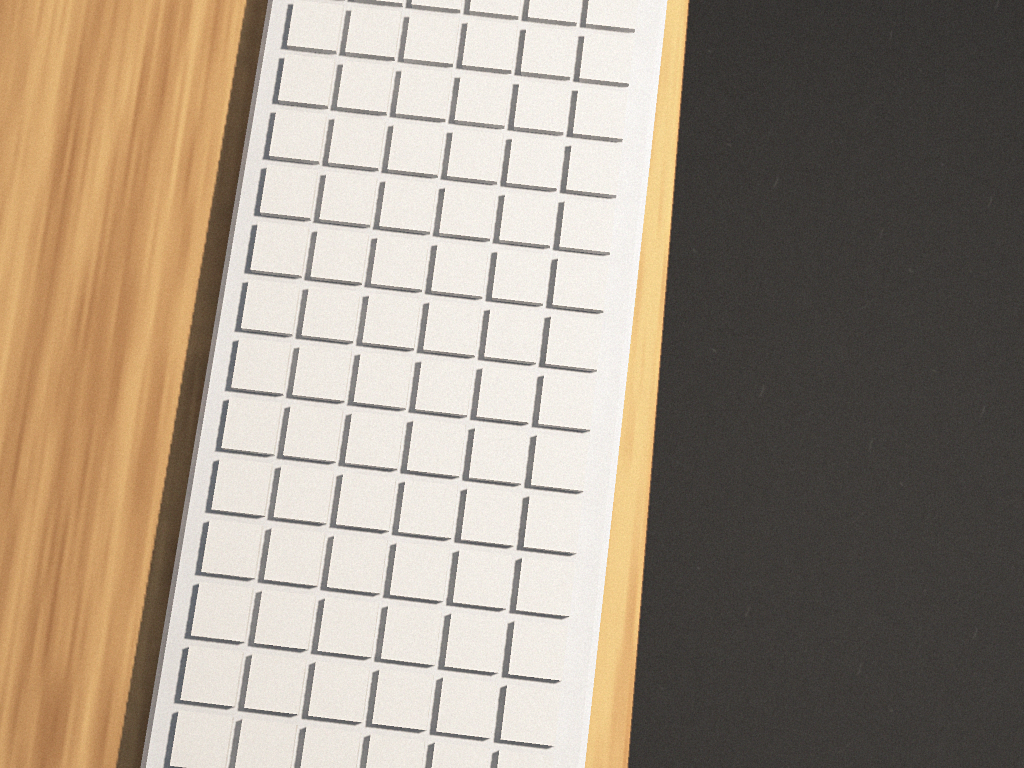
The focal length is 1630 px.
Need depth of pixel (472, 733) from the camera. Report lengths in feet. 1.6
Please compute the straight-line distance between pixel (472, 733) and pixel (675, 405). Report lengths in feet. 2.9
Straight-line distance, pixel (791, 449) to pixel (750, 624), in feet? 0.5
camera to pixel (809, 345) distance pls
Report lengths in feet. 4.5
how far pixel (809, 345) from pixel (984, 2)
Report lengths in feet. 1.2
